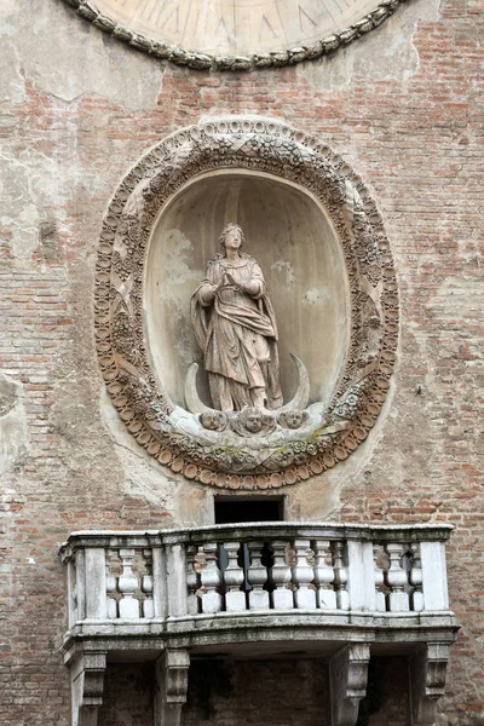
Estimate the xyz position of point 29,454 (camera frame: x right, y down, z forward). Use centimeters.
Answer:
(-198, 85, 1964)

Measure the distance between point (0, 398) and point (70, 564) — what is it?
68.8 inches

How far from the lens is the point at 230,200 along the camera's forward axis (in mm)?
21109

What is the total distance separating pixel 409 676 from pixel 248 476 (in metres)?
2.42

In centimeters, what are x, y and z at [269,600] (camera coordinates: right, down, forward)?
(24, 210, 1859)

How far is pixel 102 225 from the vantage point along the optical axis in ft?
66.6

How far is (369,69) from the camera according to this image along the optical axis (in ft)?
69.3

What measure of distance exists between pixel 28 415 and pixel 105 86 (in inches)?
133

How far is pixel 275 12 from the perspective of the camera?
21.3m

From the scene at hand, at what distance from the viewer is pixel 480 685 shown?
1981 centimetres

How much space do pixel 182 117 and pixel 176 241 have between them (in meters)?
1.24

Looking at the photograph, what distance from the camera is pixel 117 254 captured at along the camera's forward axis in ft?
66.3

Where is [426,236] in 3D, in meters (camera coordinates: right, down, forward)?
(1.82, -1.25, 20.81)

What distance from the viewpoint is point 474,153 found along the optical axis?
21.0m

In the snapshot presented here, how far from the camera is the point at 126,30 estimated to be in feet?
67.7

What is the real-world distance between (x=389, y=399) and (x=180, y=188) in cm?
290

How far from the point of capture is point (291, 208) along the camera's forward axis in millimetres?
21078

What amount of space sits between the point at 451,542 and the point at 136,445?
3141 millimetres
